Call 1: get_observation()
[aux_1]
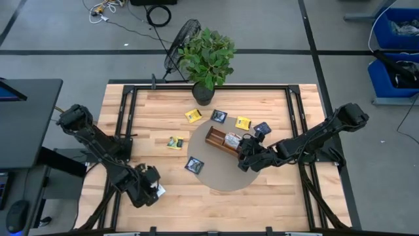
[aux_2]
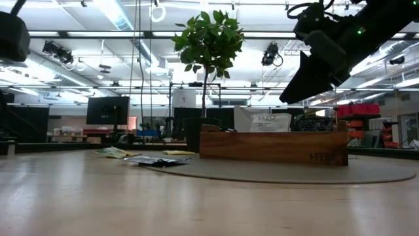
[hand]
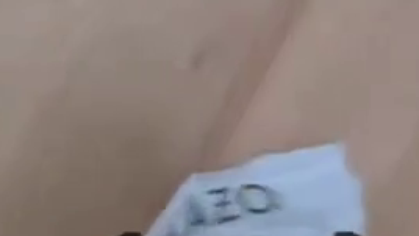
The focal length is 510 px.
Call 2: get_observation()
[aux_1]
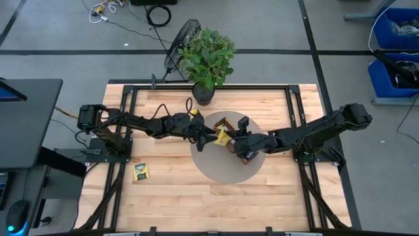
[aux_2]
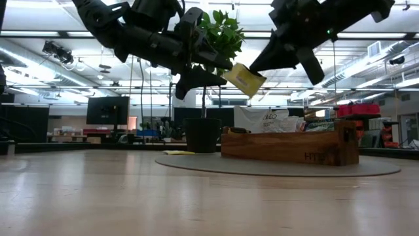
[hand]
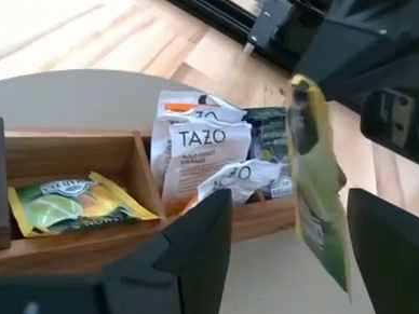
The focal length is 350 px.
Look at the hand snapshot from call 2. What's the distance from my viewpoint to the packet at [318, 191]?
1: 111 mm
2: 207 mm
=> 1: 111 mm
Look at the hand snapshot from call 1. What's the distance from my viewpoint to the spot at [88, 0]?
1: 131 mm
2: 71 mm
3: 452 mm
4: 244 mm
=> 1: 131 mm
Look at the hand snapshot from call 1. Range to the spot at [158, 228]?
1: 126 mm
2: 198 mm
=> 1: 126 mm
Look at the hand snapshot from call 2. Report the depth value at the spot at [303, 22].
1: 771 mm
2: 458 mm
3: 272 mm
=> 2: 458 mm
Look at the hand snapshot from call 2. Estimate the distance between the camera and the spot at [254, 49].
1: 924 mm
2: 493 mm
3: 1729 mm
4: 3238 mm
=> 2: 493 mm
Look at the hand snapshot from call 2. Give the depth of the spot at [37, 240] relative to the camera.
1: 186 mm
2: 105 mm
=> 1: 186 mm
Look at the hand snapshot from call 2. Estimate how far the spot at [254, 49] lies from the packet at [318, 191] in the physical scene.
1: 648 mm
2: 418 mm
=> 2: 418 mm
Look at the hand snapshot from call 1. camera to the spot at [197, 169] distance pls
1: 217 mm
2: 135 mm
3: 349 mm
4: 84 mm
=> 2: 135 mm
